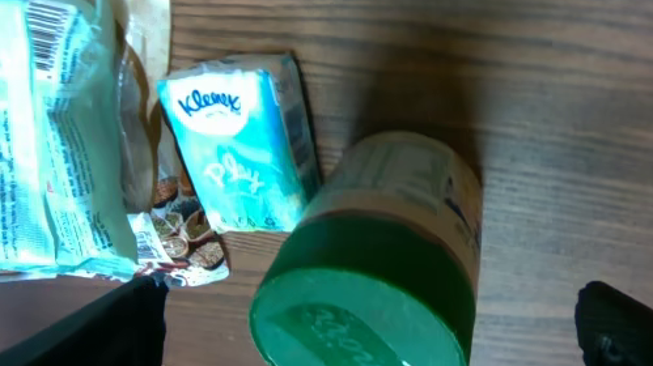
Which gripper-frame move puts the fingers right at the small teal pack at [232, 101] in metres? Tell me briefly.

0.057 m to the left, 0.019 m up and 0.082 m forward in the hand's frame.

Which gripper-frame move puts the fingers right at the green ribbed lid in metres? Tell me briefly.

0.005 m to the left, 0.014 m down and 0.012 m forward in the hand's frame.

